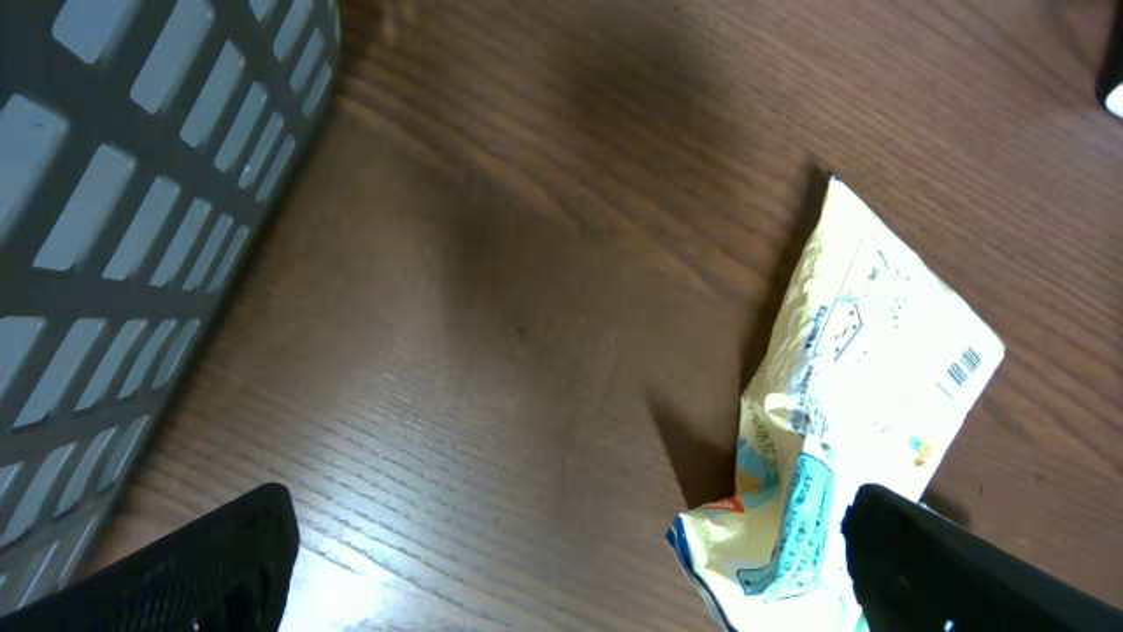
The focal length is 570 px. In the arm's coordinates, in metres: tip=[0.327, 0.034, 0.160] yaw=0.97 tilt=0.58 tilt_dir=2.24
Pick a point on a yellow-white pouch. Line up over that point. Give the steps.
Yellow-white pouch: at (883, 359)
Where the gripper would land: (490, 422)
Error right in the picture ≈ 0.167 m
Error up in the picture ≈ 0.031 m
Picture right, in the arm's axes = (cos(yaw), sin(yaw)) = (cos(0.97), sin(0.97)) = (0.565, 0.825)
Picture up, in the arm's axes = (-sin(yaw), cos(yaw)) = (-0.825, 0.565)
Move = error right * picture right + error up * picture up = 0.167 * (0.565, 0.825) + 0.031 * (-0.825, 0.565) = (0.069, 0.155) m
Goal = tip + move = (0.327, 0.034) + (0.069, 0.155) = (0.396, 0.189) m
Length of the move = sqrt(0.069^2 + 0.155^2) = 0.170 m
Lined up before the move (within 0.02 m)? 0.170 >= 0.02, so no
